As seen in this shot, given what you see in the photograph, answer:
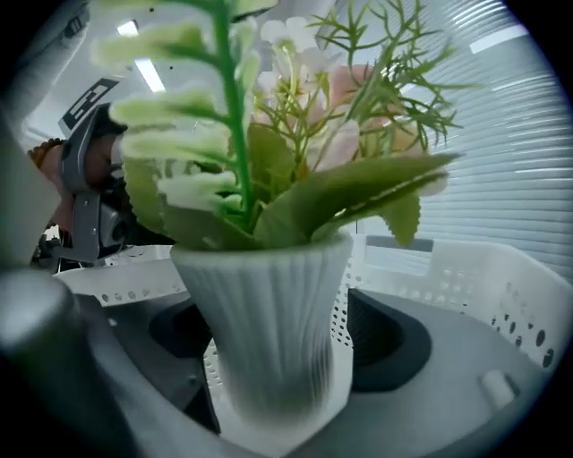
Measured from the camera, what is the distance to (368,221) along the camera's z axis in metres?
0.579

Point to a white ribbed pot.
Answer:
(268,331)
